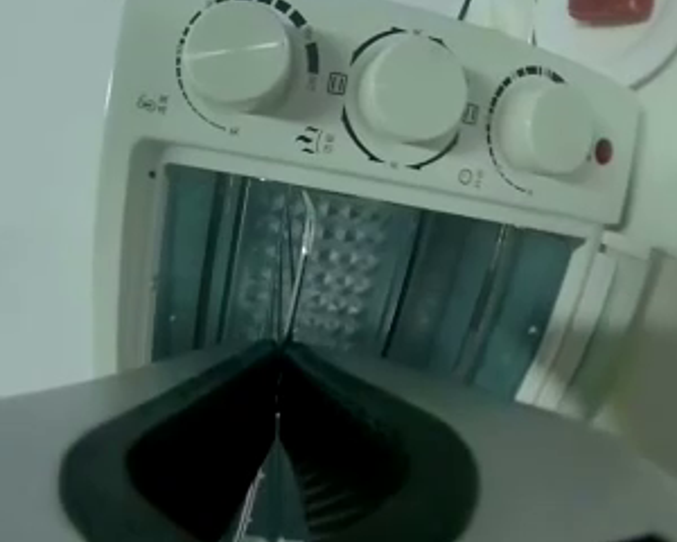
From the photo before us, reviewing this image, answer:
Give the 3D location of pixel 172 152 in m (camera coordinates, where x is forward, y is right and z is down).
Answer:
(0.116, -0.064, -0.044)

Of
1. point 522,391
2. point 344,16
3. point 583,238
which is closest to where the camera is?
point 344,16

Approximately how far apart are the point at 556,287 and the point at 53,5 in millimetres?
607

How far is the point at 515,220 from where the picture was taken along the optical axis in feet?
0.48

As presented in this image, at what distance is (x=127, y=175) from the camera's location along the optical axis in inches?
4.38

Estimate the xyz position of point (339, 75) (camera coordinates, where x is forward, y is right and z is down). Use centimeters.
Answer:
(10.9, 0.2, -6.9)

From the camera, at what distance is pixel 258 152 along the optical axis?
11.5 centimetres

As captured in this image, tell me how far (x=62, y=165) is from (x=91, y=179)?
1.91 inches

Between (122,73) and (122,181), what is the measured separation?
0.139 ft

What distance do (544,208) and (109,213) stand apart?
18.6 cm

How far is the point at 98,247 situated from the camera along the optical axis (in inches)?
4.71

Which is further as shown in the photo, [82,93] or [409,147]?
[82,93]

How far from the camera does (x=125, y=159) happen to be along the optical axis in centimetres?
10.8

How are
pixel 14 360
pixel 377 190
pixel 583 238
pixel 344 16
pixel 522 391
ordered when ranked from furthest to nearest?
1. pixel 14 360
2. pixel 522 391
3. pixel 583 238
4. pixel 377 190
5. pixel 344 16

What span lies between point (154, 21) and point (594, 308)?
0.805 ft

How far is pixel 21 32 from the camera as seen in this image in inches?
10.28

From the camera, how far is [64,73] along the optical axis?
29.4 cm

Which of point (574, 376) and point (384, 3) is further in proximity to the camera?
point (574, 376)

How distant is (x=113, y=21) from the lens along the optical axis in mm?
285

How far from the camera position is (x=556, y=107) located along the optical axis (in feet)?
0.37

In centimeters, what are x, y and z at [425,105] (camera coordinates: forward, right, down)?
(10.5, 3.1, -5.4)

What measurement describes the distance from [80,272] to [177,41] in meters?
0.41

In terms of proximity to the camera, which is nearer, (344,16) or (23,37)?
(344,16)
